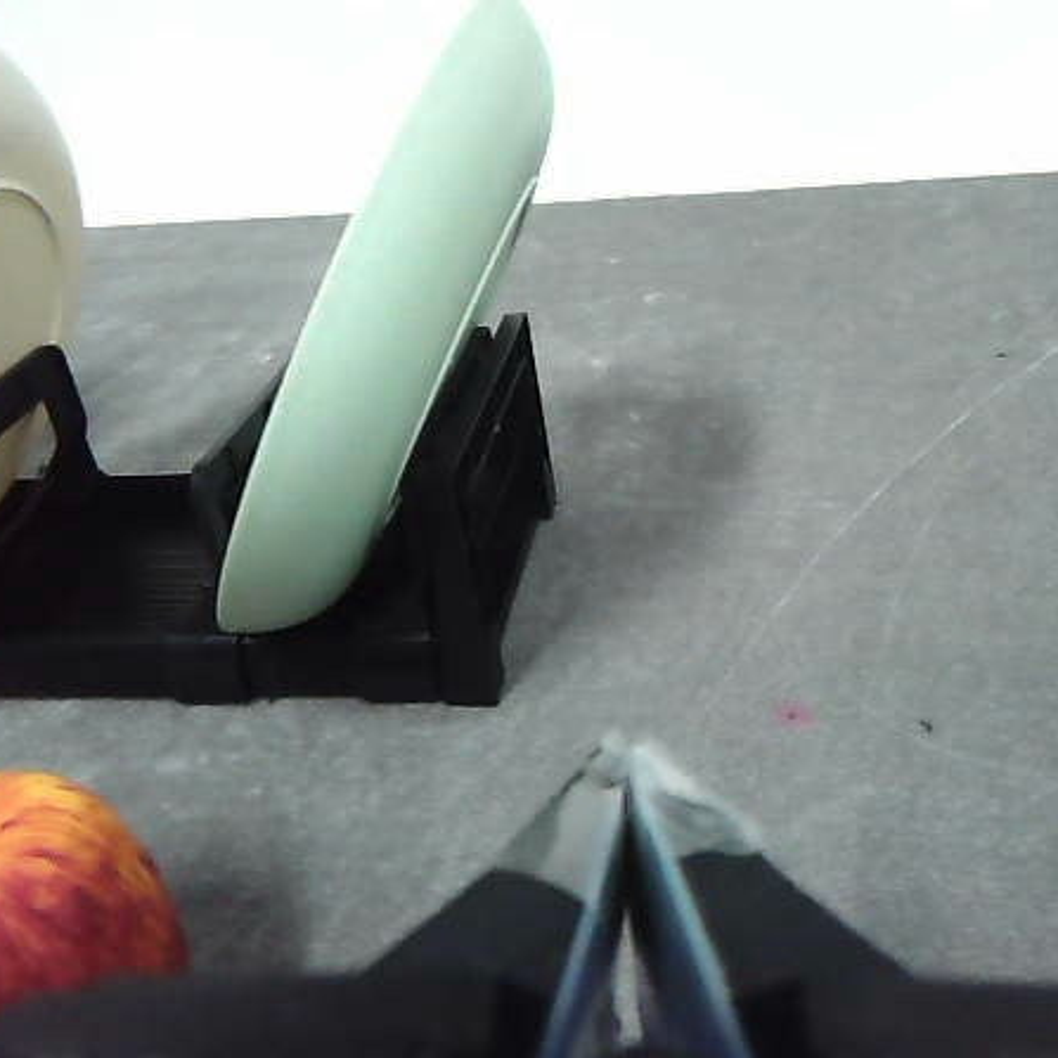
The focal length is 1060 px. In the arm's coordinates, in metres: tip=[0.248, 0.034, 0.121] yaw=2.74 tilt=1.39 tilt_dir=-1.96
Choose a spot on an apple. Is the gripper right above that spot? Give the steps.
Apple: at (8, 888)
Where the gripper would land: below the picture
Error right in the picture ≈ -0.115 m
Error up in the picture ≈ 0.034 m
Picture right, in the arm's axes = (cos(yaw), sin(yaw)) = (cos(2.74), sin(2.74)) = (-0.920, 0.391)
Picture up, in the arm's axes = (-sin(yaw), cos(yaw)) = (-0.391, -0.920)
Move = error right × picture right + error up × picture up = -0.115 × (-0.920, 0.391) + 0.034 × (-0.391, -0.920) = (0.093, -0.076) m
Target = tip + move = (0.248, 0.034) + (0.093, -0.076) = (0.341, -0.042) m
Length of the move = √(0.093² + (-0.076)²) = 0.120 m
Lined up (within 0.02 m)? 0.120 ≥ 0.02, so no
